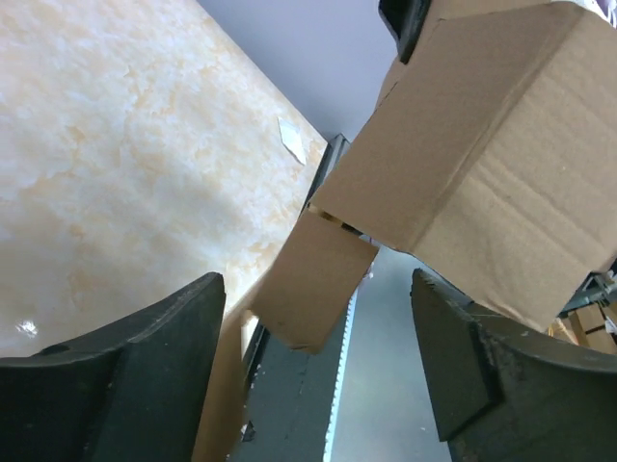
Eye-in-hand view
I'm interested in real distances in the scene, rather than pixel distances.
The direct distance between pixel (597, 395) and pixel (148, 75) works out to 0.569 metres.
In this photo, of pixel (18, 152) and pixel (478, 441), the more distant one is pixel (18, 152).
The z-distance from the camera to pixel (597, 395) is 0.050 metres.
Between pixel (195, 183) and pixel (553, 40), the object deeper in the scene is pixel (195, 183).
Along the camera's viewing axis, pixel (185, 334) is 0.106 metres out.
